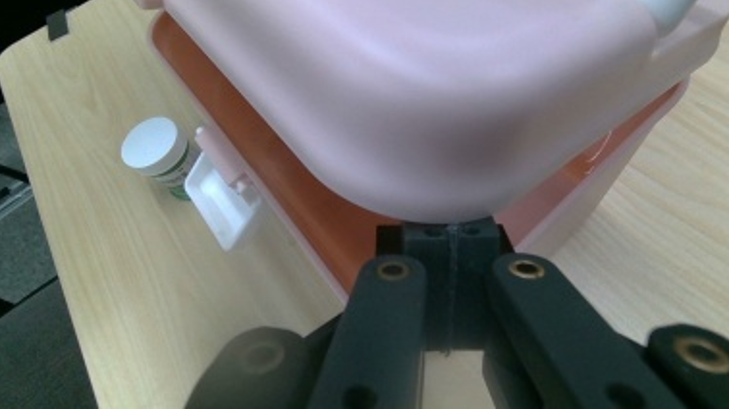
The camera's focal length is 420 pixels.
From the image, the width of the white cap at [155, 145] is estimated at 4 centimeters.
